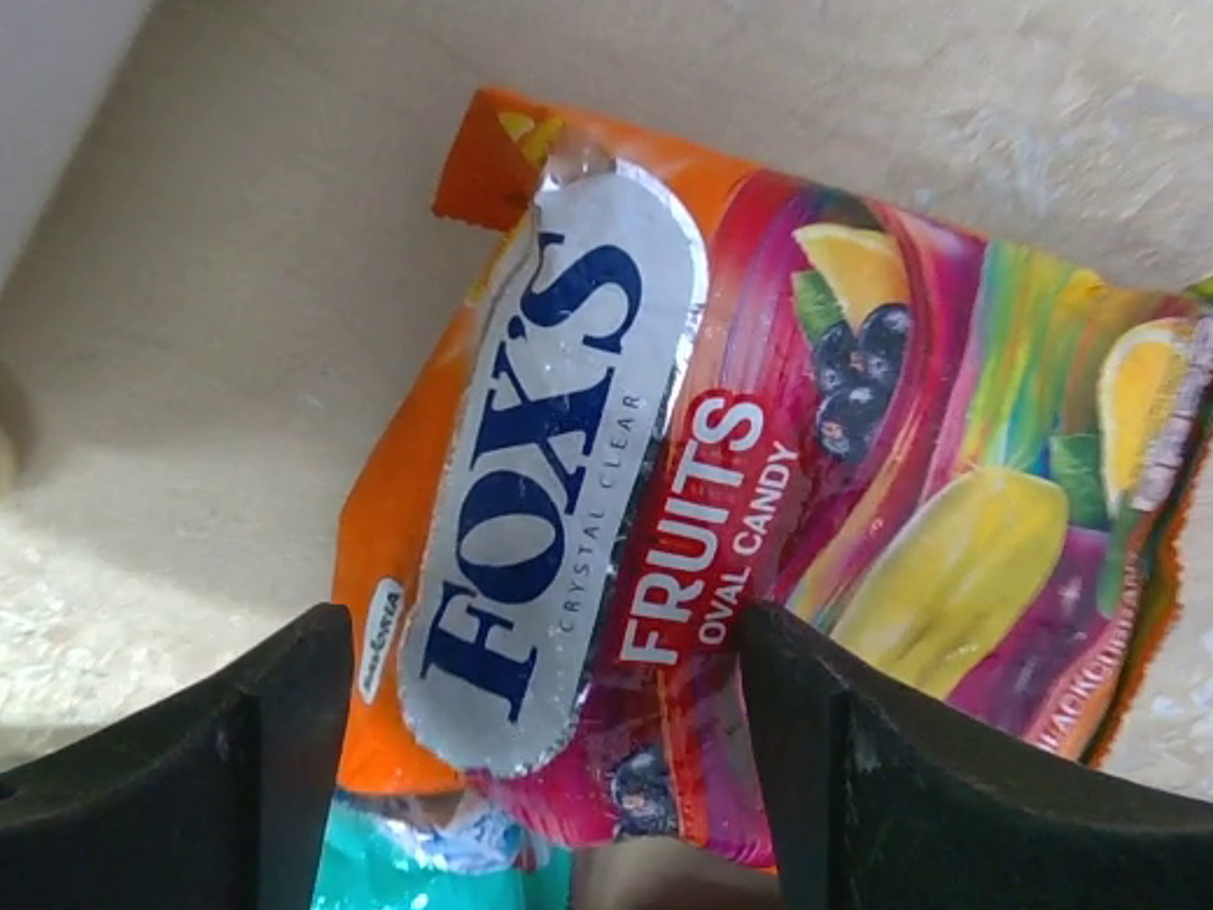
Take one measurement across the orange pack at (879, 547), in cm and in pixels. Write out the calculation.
Real size ≈ 14.2 cm
Edges: (385, 433), (1169, 614)
Size in pixels = √((1169 − 385)² + (614 − 433)²) = 805 px
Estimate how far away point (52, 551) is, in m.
0.19
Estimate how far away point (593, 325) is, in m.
0.13
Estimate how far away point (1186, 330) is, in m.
0.14
